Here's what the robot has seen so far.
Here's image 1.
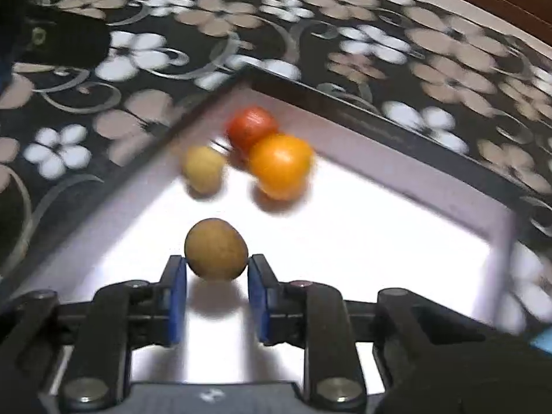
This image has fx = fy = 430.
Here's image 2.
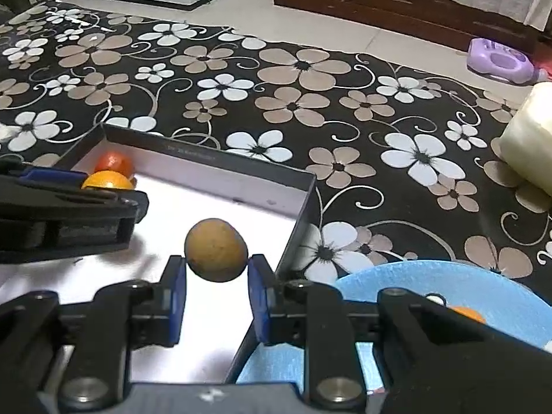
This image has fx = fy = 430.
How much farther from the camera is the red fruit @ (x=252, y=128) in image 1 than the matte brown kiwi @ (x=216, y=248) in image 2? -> 85 millimetres
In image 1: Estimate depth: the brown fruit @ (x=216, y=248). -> Approximately 144 millimetres
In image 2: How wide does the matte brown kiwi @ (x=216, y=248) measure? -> Approximately 24 millimetres
